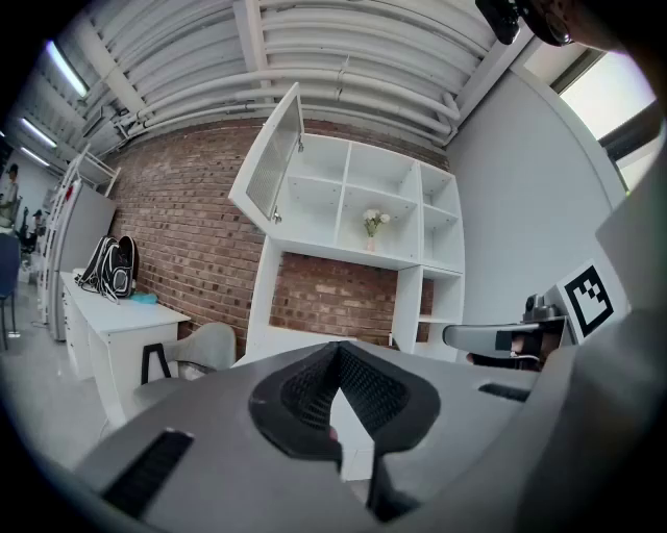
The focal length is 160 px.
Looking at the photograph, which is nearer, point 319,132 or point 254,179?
point 254,179

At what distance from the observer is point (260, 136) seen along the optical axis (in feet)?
1.22

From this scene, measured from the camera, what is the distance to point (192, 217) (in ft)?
2.98

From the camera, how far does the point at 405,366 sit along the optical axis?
0.221 ft

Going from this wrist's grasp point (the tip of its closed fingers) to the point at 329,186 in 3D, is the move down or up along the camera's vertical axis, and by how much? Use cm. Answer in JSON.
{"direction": "up", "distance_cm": 44.2}

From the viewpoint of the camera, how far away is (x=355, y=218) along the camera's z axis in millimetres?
943

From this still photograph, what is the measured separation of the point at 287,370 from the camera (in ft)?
0.23

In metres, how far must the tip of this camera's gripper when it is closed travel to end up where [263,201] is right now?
0.54

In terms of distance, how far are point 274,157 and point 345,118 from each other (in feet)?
3.94

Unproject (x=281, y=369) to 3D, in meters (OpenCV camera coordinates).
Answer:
(-0.028, 0.054, 0.070)

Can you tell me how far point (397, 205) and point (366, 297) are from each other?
0.56m

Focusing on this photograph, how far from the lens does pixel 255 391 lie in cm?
4.8

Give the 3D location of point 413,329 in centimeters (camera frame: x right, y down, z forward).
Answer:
(35.0, 29.2, 63.8)

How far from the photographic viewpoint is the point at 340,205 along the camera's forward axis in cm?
68.0

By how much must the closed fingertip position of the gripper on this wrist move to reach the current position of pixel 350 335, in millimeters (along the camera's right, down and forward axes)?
(84, 373, 785)

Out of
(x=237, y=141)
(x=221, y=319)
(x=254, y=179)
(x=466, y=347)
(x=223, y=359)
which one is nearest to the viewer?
(x=466, y=347)

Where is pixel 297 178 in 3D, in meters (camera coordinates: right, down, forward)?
(-0.183, -0.420, 0.697)

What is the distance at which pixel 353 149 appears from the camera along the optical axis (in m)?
0.80

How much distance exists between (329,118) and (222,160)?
40.43 inches

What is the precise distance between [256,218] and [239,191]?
12.9 centimetres

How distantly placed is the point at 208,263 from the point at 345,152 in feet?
3.67

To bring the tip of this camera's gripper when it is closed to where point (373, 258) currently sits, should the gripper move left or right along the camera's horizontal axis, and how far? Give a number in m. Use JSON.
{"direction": "right", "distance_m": 0.171}

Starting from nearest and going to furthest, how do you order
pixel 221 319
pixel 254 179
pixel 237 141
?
pixel 254 179, pixel 221 319, pixel 237 141

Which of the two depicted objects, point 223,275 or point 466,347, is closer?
point 466,347

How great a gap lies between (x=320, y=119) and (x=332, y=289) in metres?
1.54

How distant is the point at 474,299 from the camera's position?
852mm
